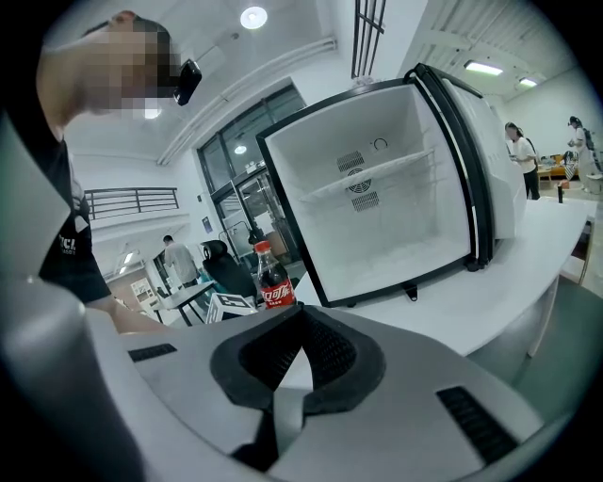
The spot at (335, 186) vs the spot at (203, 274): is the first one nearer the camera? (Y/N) Y
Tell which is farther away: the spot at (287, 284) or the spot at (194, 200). the spot at (194, 200)
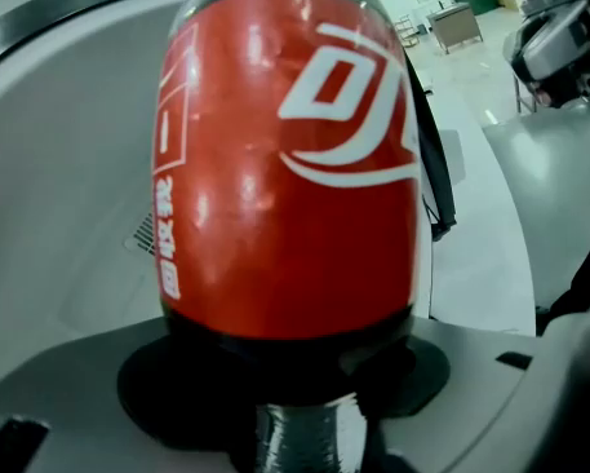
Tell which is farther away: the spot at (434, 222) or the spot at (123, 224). the spot at (434, 222)
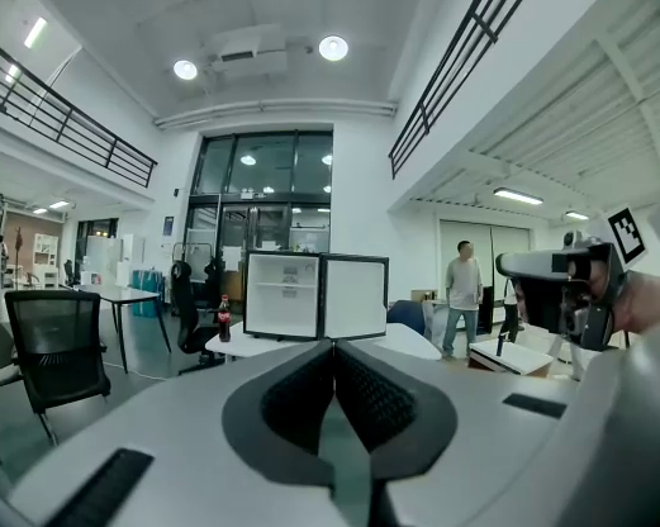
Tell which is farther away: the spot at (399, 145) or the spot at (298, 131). the spot at (298, 131)
